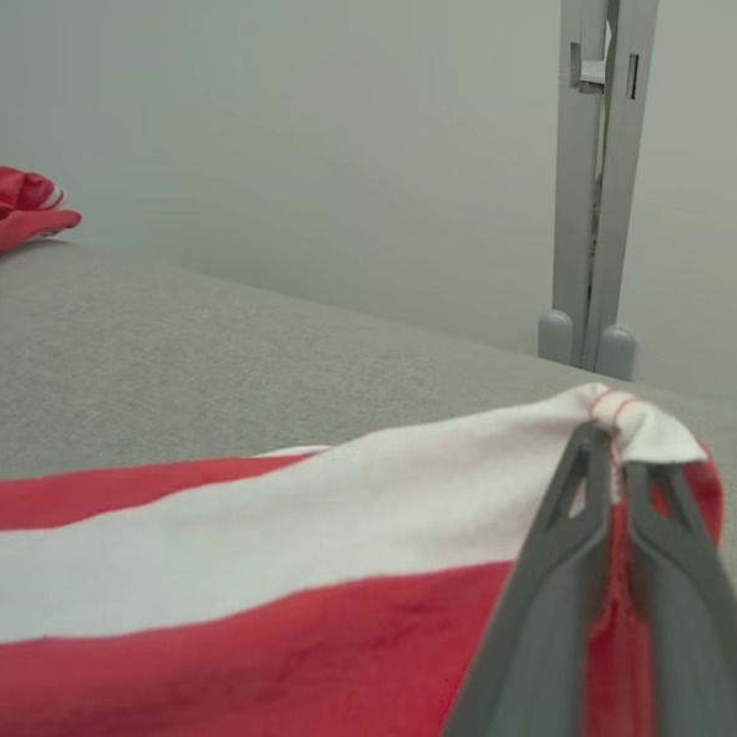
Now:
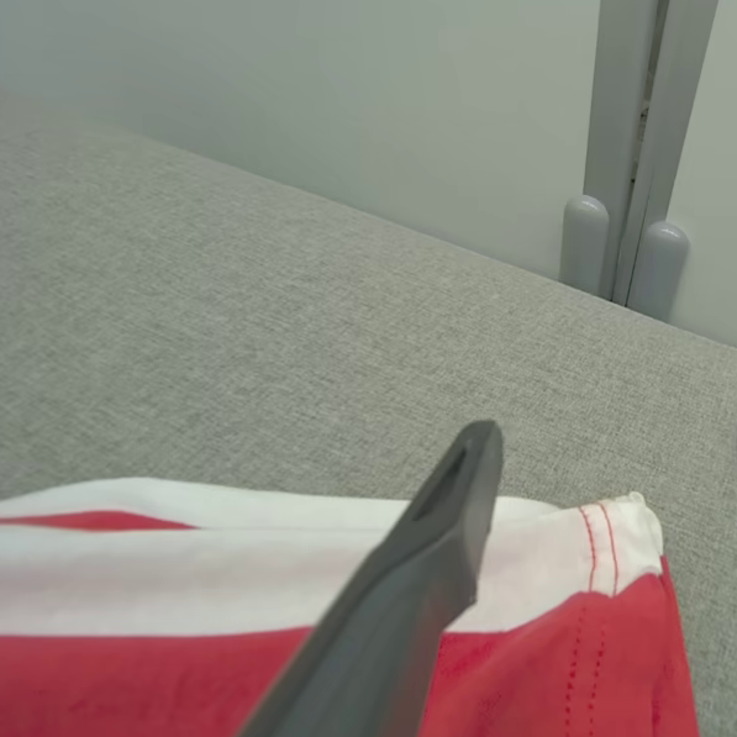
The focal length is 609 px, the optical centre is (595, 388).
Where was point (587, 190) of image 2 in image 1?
[555, 306]
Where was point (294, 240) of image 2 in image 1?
[370, 336]
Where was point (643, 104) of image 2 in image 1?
[591, 240]
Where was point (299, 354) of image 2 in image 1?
[389, 395]
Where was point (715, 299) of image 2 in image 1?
[661, 380]
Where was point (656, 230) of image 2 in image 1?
[609, 332]
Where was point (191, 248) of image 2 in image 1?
[307, 343]
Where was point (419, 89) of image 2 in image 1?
[422, 240]
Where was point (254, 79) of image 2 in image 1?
[289, 240]
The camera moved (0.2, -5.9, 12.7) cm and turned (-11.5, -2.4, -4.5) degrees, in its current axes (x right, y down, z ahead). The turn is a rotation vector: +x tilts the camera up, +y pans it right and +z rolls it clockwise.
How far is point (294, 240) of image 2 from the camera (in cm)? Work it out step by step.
Same point in image 1: (370, 336)
Lens distortion: small
Corrected for the turn = (370, 336) rotated by (11.5, 2.4, 4.5) degrees = (400, 193)
Disparity in x = 400 - 294 = 106 px
Pixels from centre = 400 - 595 = -195 px
Depth = (focal length * move right - pixels from centre * move ahead) / disparity = (609 * 0.2 - (-195) * 12.7) / 106 = (121.8 - (-2476.5)) / 106 = 2598.3 / 106 = 24.5 cm
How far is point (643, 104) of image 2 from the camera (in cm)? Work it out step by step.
Same point in image 1: (591, 240)
Lens distortion: small
Corrected for the turn = (591, 240) rotated by (11.5, 2.4, 4.5) degrees = (635, 103)
Disparity in x = 635 - 643 = -8 px, too small to triangulate
Estimated depth: about 44.9 cm
